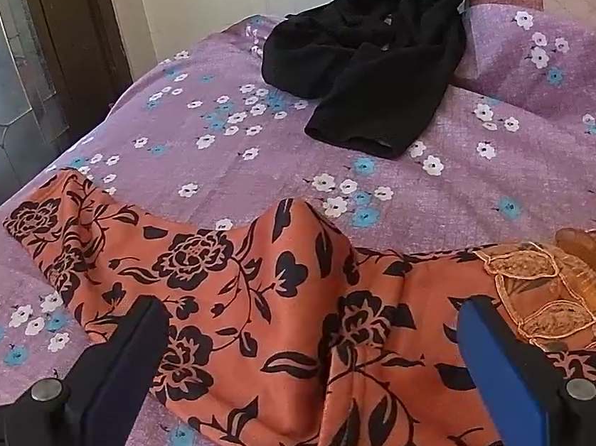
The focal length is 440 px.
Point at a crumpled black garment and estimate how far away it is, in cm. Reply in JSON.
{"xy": [375, 57], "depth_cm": 49.4}
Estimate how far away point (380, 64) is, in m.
0.491
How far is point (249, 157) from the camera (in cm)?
48.2
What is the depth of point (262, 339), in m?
0.249
